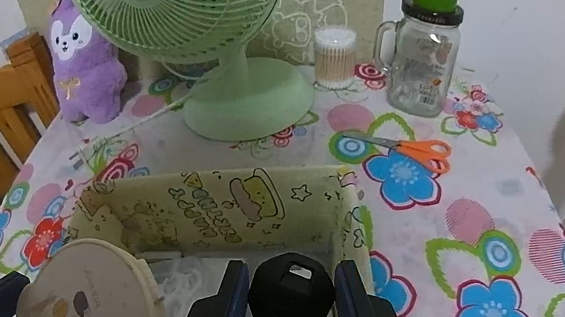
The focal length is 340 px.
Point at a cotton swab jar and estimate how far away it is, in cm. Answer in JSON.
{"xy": [335, 52], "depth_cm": 40.2}
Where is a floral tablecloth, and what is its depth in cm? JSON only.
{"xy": [458, 226], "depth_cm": 29.1}
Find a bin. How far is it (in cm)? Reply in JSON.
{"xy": [184, 276], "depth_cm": 24.1}
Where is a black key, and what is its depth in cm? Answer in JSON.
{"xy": [287, 297], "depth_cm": 11.3}
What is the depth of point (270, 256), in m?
0.270
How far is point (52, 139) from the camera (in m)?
0.430
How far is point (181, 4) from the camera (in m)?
0.226
